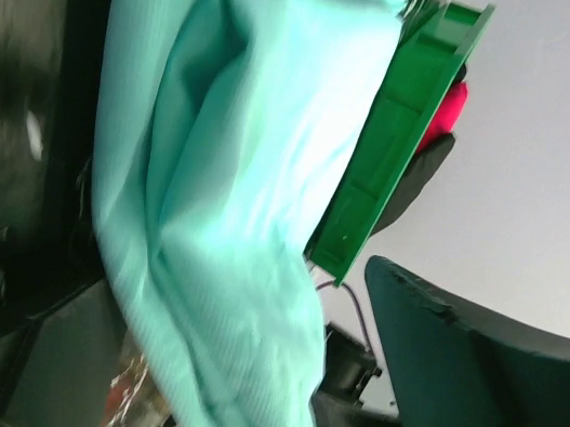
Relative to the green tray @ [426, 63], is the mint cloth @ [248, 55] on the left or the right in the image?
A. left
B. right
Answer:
A
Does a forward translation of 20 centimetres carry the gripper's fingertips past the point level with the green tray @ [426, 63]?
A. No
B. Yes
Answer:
A
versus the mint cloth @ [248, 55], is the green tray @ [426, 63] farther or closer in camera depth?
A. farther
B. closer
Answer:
A
